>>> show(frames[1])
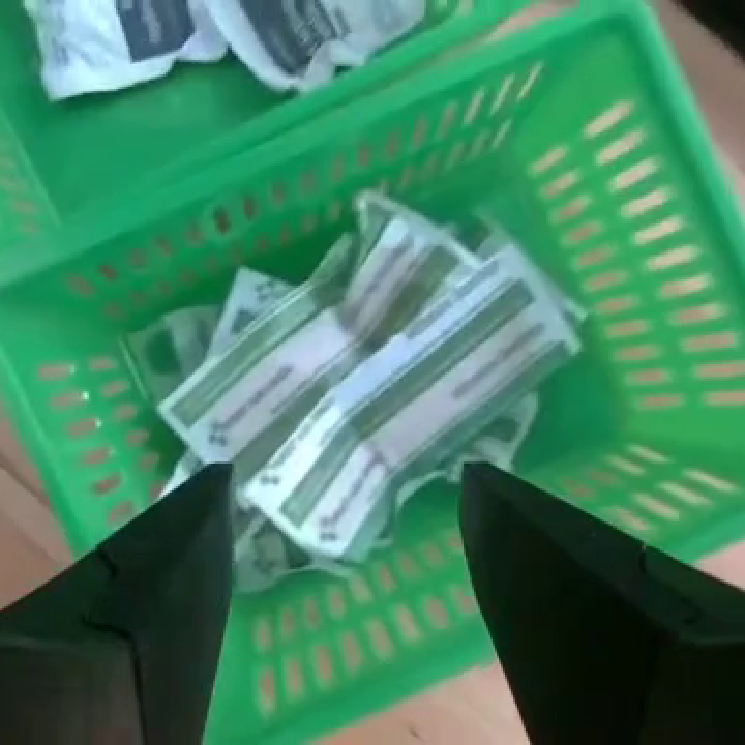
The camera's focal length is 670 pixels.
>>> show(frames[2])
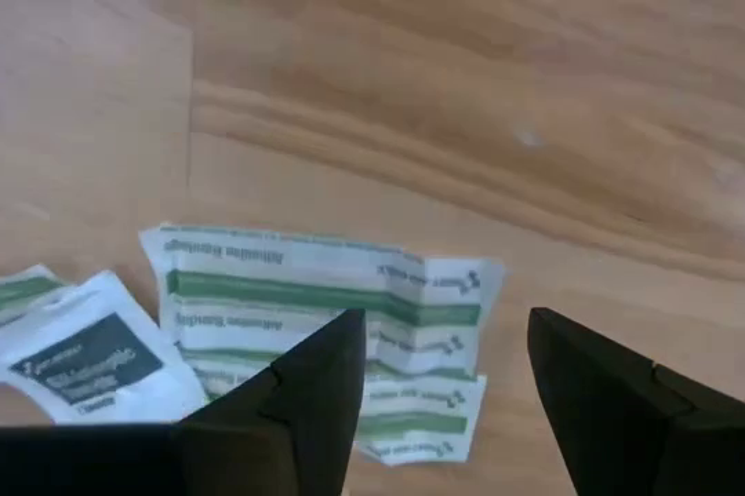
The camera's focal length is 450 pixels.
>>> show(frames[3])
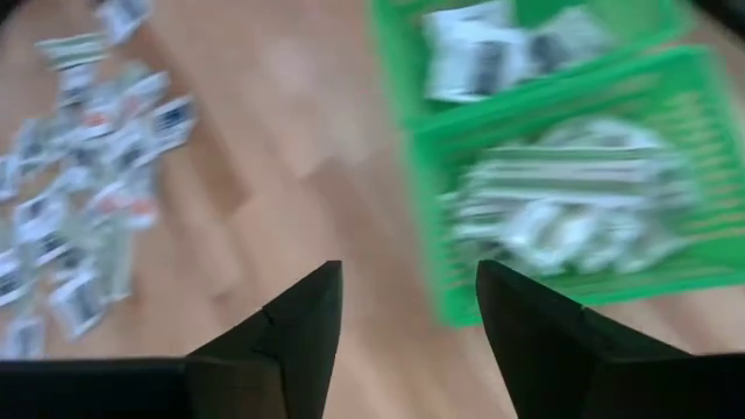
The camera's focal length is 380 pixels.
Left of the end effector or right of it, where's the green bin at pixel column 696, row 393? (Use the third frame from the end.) right
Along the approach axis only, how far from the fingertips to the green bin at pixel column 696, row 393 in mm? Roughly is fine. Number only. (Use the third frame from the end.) 59
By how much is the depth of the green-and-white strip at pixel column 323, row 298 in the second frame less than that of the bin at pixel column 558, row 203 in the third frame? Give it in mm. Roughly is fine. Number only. 77
